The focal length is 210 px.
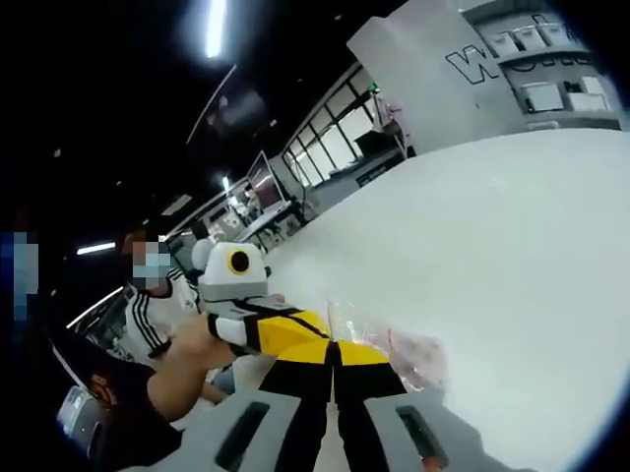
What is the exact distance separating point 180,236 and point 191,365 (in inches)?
244.74

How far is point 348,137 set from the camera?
399.3cm

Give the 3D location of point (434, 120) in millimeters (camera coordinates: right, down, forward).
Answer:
(1305, -1499, 1932)

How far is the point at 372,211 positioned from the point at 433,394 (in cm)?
53.3

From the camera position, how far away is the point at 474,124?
1.561 meters

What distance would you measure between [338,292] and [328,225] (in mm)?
428

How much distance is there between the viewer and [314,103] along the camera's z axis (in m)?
3.854

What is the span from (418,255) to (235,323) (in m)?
0.261

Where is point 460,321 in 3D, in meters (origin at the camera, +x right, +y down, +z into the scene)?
(0.128, 0.073, 0.159)

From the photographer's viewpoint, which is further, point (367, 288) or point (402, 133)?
point (402, 133)

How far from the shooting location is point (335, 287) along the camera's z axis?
34.5 centimetres

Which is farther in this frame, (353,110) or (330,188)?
(353,110)

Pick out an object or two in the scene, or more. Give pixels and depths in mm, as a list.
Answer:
- bag (394, 346): 181 mm

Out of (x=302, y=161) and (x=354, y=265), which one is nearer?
(x=354, y=265)

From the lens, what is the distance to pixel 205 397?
42.7 cm

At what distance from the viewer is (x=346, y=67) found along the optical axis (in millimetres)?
2697

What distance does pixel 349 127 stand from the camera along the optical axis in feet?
12.426

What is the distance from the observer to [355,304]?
10.88 inches
